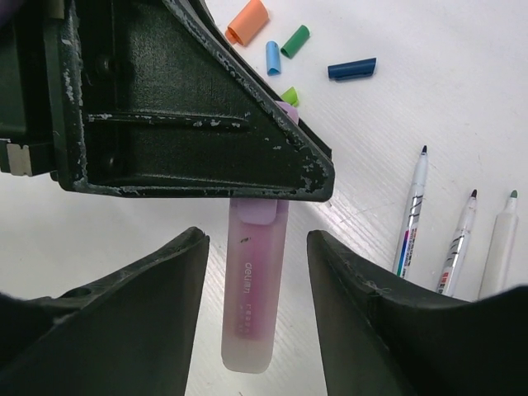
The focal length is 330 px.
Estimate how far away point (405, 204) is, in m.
0.257
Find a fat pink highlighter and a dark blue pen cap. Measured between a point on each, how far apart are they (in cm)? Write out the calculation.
Fat pink highlighter: pixel (257, 220), depth ≈ 12.2 cm
Dark blue pen cap: pixel (358, 69), depth ≈ 28.1 cm
Difference across the image ≈ 14.7 cm
Depth difference = 28.1 - 12.2 = 15.9 cm
Total distance = √(difference across the image² + depth difference²) = √(14.7² + 15.9²) = 21.7 cm
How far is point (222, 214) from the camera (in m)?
0.289
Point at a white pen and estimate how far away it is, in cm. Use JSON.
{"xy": [411, 216], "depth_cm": 24.9}
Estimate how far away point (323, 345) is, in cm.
11.7
